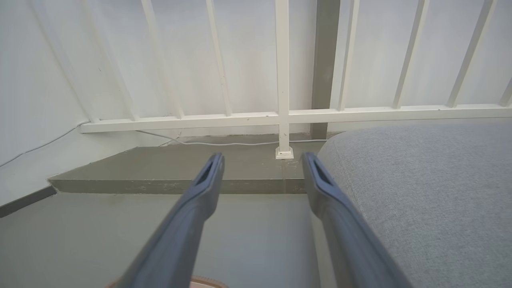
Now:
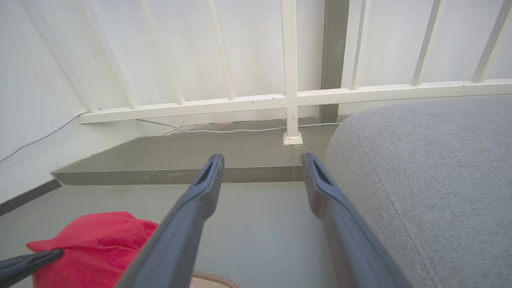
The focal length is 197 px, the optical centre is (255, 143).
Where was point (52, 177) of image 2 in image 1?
[48, 183]
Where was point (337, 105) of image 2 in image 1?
[325, 124]
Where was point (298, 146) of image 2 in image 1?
[289, 160]
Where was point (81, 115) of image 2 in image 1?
[82, 124]
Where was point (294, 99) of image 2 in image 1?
[286, 117]
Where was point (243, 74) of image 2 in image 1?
[239, 91]
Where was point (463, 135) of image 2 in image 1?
[423, 157]
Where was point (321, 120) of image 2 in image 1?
[311, 136]
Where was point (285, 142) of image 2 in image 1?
[276, 156]
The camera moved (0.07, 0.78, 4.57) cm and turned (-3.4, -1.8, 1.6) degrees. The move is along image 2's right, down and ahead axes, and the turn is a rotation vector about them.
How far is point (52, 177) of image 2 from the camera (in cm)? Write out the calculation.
Same point in image 1: (48, 183)
Lens distortion: too large to triangulate
Depth by eye ≈ 78.3 cm
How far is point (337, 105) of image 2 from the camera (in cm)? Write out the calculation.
Same point in image 1: (325, 124)
Lens distortion: small
Corrected for the turn = (325, 124) rotated by (3.4, 1.8, -1.6) degrees = (332, 110)
Disparity in x = 332 − 337 = -5 px, too small to triangulate
Depth by eye ≈ 82.0 cm
